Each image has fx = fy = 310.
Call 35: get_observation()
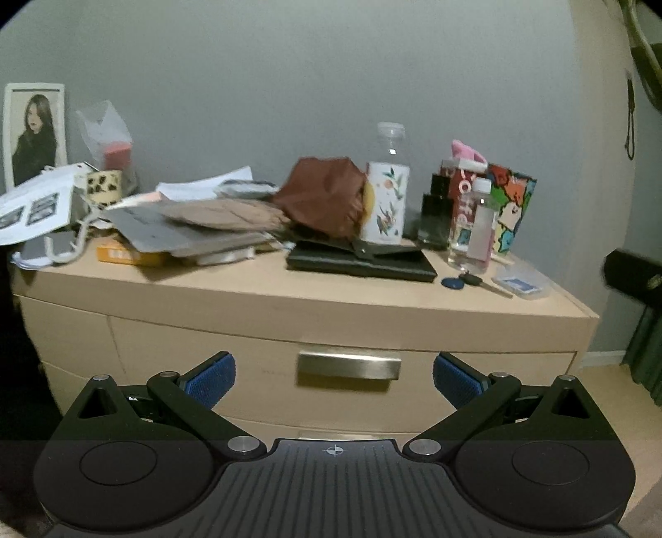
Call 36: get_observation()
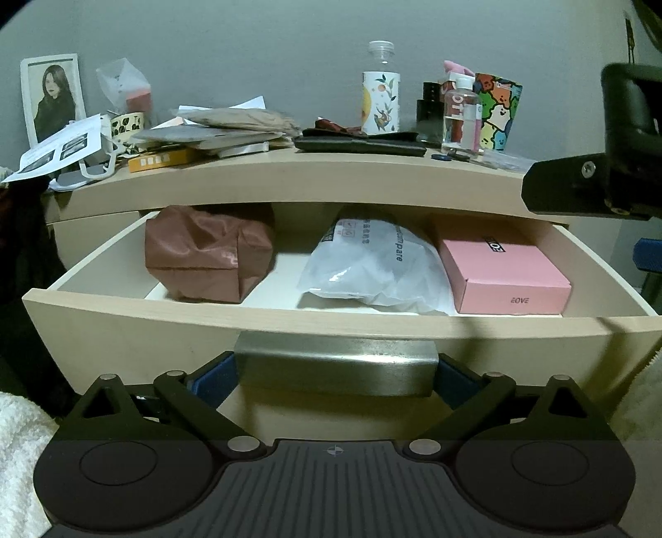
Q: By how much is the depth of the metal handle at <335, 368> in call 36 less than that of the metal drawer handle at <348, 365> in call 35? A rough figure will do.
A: 16 cm
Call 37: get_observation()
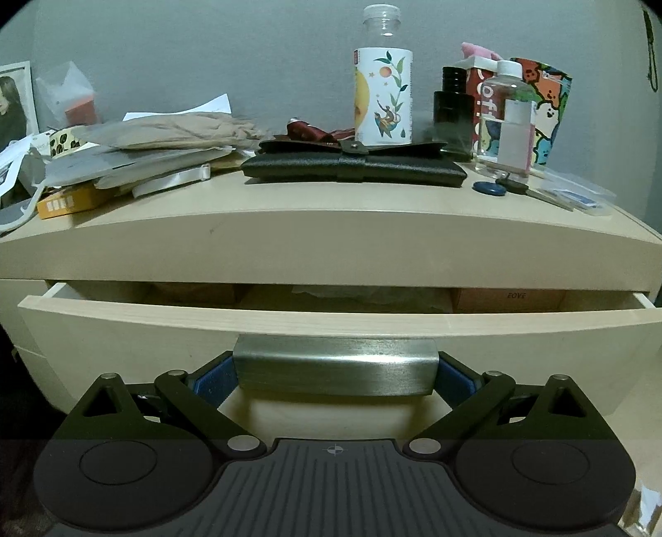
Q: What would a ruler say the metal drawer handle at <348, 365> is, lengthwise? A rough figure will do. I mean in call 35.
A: approximately 10 cm
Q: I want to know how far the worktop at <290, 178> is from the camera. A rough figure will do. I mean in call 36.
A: approximately 32 cm
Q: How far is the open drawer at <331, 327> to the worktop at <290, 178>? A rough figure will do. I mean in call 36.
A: approximately 23 cm
